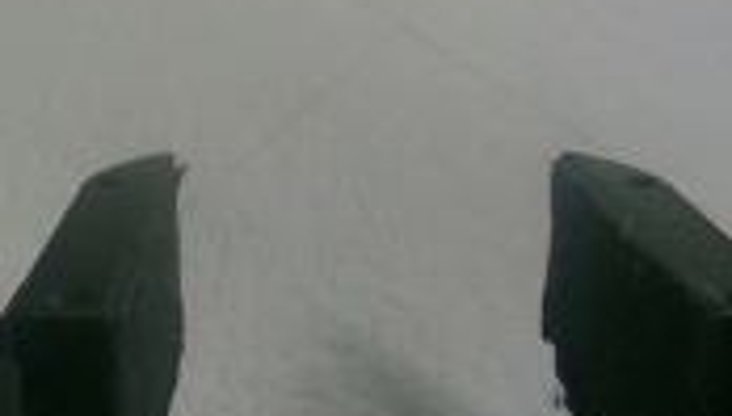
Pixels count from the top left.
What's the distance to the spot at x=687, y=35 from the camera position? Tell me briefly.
18 centimeters, roughly.

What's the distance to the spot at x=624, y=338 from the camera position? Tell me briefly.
8 centimeters from the camera.

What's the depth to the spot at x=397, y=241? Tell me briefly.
Estimated at 15 centimeters.

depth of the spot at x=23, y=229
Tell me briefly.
The spot at x=23, y=229 sits about 14 centimeters away.

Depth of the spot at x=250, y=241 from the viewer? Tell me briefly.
It's 14 centimeters away.

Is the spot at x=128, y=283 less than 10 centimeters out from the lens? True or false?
true

